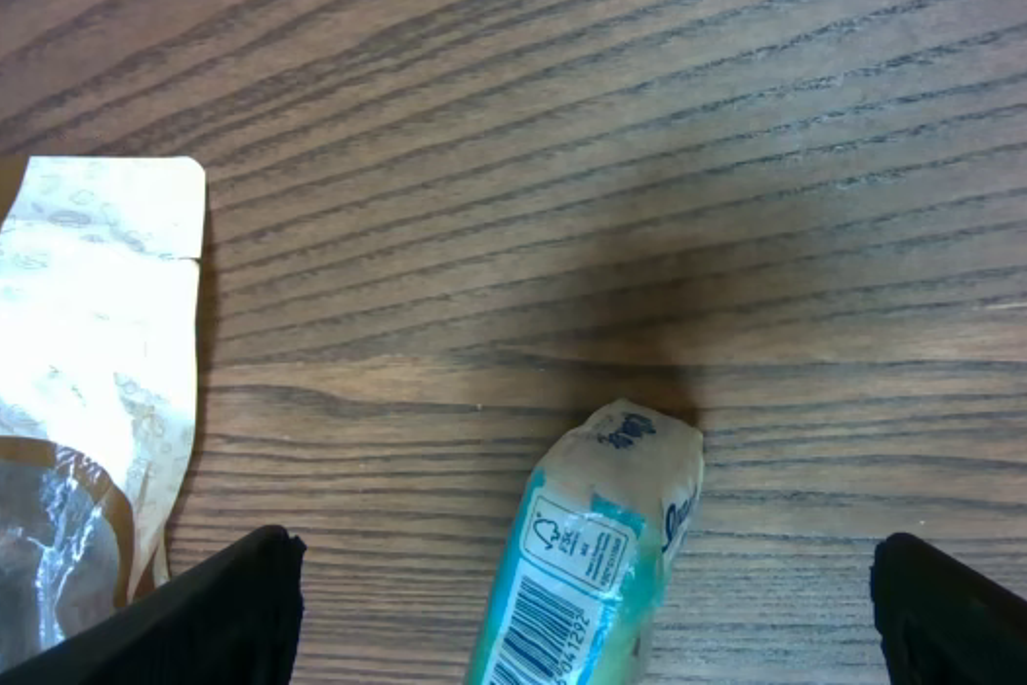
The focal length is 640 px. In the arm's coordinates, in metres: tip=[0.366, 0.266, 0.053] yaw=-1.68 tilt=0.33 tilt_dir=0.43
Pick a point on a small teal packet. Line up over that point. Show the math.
Small teal packet: pixel (592, 549)
Spot straight below the gripper: (608, 546)
Offset right in the picture ≈ -0.003 m
Offset up in the picture ≈ 0.000 m
Picture right, in the arm's axes = (cos(yaw), sin(yaw)) = (cos(-1.68), sin(-1.68)) = (-0.109, -0.994)
Picture up, in the arm's axes = (-sin(yaw), cos(yaw)) = (0.994, -0.109)
Move = offset right × picture right + offset up × picture up = -0.003 × (-0.109, -0.994) + 0.000 × (0.994, -0.109) = (0.000, 0.003) m
Target = tip + move = (0.366, 0.266) + (0.000, 0.003) = (0.366, 0.269) m
Distance to move = √(0.000² + 0.003²) = 0.003 m
Lined up before moving (within 0.02 m)? 0.003 < 0.02, so yes
